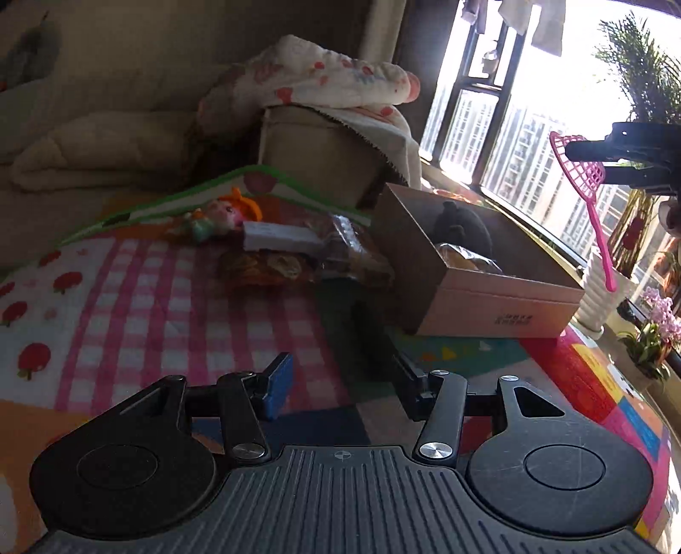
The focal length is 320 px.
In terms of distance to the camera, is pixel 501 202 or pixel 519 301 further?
pixel 501 202

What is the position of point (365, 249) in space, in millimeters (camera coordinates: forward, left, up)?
(289, -22, 29)

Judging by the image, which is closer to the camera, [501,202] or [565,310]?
[565,310]

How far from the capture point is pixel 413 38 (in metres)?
0.740

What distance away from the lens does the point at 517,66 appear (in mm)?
1886

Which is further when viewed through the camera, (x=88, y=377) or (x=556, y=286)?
(x=556, y=286)

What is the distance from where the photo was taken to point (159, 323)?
0.198 metres

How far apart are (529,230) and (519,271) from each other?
2058 millimetres

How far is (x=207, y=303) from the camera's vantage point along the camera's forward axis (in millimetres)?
231

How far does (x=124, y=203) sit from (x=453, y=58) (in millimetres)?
3438

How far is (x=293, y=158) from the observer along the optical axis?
41.6 cm

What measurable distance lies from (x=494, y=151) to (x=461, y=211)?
8.464 feet

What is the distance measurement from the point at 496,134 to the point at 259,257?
107.87 inches

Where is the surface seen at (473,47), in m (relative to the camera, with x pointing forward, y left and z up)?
(2.239, -1.263, 2.233)

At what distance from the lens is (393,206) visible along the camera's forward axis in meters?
0.336

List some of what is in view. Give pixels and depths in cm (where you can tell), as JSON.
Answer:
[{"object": "wrapped bread bun", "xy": [466, 261]}, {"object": "floral blanket", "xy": [323, 81], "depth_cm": 43.9}, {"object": "white plant pot", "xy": [600, 293], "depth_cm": 119.8}, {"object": "black plush toy", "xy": [461, 222], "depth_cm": 34.5}, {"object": "open cardboard box", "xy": [502, 293], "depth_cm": 24.4}, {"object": "strainer", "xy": [581, 172]}]

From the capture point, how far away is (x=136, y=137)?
0.462 metres

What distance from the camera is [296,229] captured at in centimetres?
31.6
